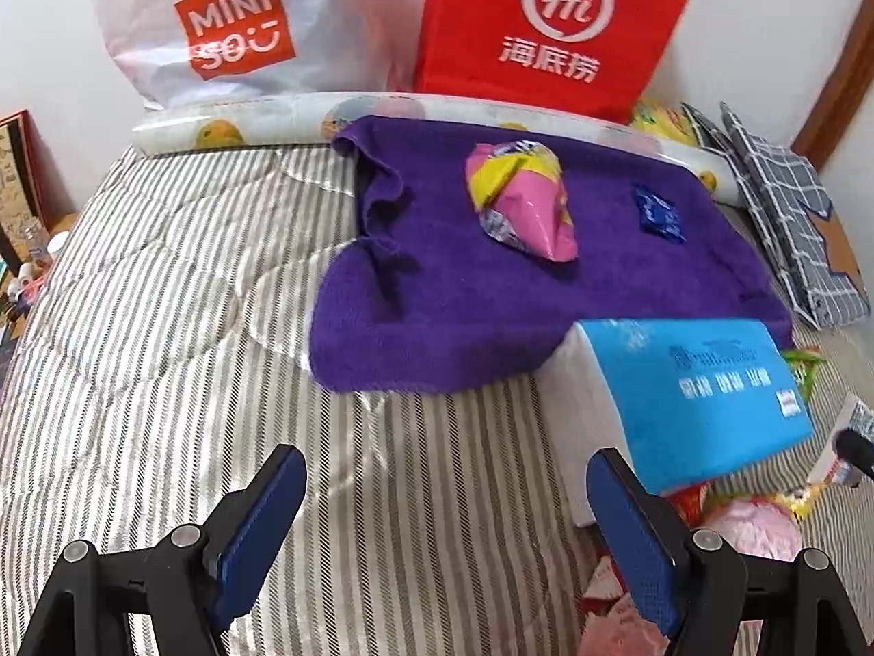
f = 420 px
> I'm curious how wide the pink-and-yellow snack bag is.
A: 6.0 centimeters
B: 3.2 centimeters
A
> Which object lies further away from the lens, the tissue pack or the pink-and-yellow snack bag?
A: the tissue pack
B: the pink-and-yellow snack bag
B
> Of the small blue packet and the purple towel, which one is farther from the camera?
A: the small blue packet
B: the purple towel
A
